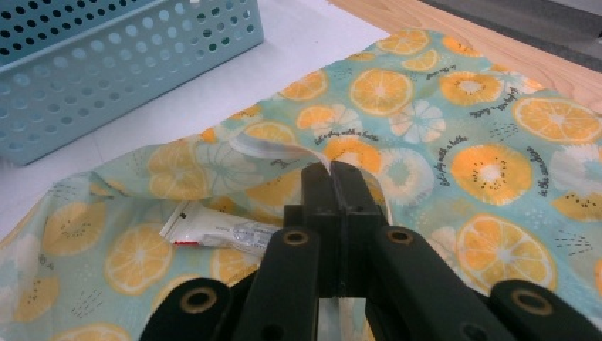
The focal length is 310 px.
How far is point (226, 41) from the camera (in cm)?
31.6
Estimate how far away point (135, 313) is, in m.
0.189
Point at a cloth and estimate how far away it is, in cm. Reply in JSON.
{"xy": [473, 147], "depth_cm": 22.2}
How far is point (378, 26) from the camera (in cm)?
36.1
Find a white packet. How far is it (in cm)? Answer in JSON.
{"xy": [198, 225], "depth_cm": 20.0}
